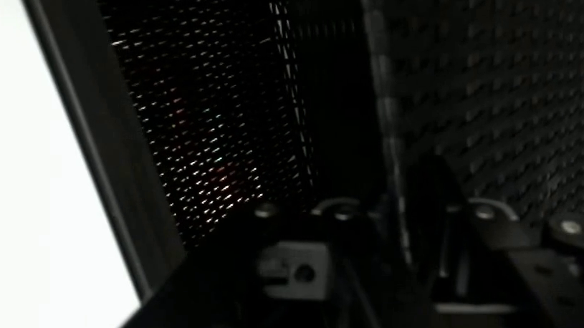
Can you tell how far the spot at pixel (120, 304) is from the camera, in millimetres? About 166 millimetres
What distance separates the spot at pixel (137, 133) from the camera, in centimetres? About 15.6 centimetres
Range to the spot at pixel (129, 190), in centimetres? About 15.7 centimetres
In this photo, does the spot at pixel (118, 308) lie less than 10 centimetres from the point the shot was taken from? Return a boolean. False
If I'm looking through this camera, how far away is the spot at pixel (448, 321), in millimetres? About 89 millimetres
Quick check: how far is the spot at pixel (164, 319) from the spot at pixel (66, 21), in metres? About 0.089 metres
